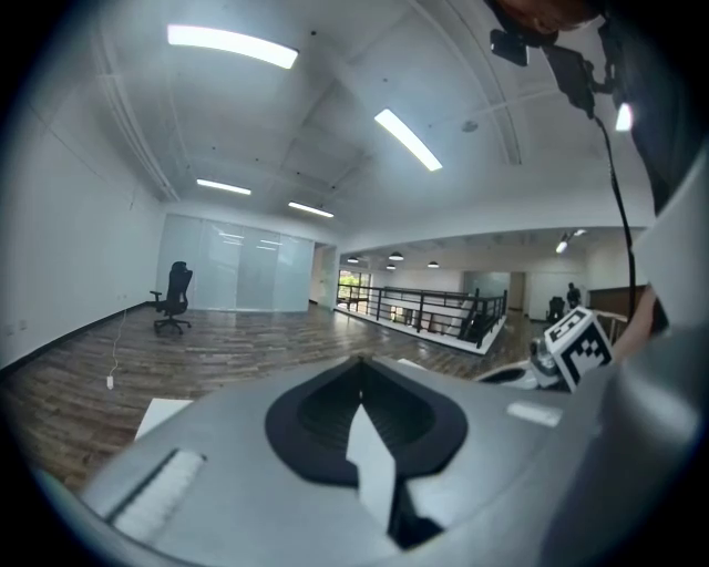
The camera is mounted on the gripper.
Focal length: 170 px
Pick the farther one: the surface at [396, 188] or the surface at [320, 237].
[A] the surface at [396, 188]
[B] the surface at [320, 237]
B
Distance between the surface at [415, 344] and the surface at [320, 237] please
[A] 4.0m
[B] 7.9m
A
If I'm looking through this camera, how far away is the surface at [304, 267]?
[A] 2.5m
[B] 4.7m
B
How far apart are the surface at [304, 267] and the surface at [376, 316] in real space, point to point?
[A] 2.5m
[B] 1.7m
A
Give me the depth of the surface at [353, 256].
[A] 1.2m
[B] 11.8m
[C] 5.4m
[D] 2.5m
C
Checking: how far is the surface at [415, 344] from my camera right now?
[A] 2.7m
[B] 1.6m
A
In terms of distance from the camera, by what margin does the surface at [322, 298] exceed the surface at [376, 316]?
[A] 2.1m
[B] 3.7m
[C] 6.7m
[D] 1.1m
D
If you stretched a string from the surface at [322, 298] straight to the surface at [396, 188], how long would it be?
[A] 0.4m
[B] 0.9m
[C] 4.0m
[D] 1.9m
C
